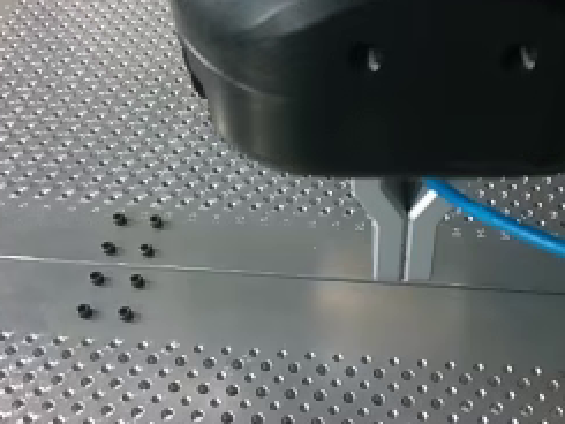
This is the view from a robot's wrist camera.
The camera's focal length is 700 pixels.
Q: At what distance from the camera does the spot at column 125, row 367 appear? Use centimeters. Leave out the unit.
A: 50
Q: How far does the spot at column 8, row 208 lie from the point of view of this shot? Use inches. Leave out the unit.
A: 24
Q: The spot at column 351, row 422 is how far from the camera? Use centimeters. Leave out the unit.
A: 46
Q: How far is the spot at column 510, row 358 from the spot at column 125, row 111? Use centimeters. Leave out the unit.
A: 42
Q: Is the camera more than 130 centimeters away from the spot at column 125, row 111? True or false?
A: false
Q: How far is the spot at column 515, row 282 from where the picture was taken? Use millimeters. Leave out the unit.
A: 527
